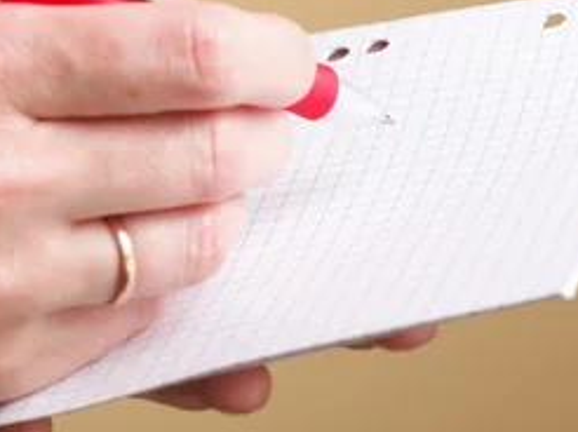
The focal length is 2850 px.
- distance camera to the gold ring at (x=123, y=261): 61.8 centimeters
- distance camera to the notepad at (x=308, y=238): 66.8 centimeters
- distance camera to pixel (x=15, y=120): 59.7 centimeters
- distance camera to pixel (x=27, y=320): 61.4 centimeters
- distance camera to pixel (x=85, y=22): 59.2 centimeters
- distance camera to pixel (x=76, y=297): 61.7 centimeters
